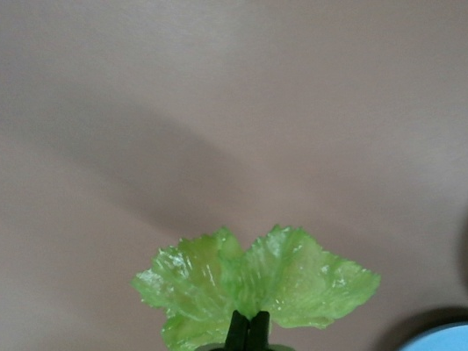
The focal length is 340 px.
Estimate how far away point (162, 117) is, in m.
0.324
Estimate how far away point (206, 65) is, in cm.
30.9
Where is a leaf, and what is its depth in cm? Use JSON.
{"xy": [251, 286], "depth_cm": 15.5}
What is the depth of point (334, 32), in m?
0.296
